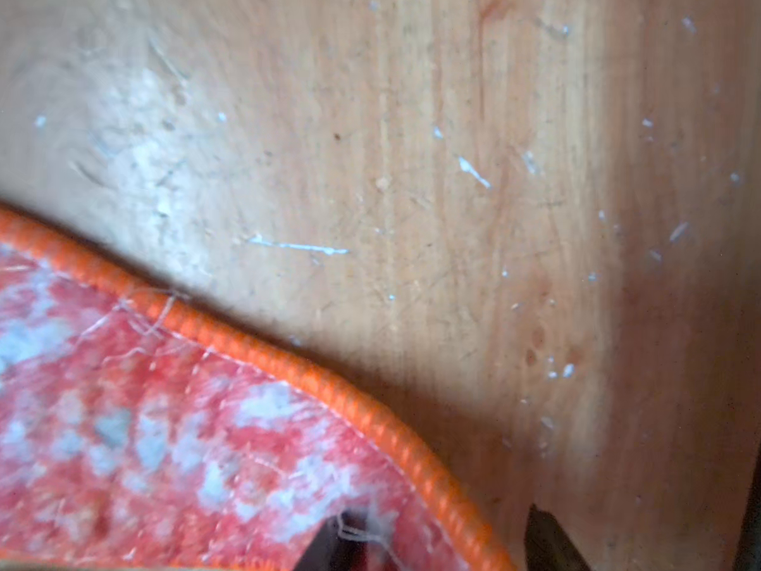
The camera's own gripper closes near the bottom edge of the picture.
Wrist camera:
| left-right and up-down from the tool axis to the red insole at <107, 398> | Left 7 cm / up 3 cm. |
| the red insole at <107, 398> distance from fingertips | 8 cm. |
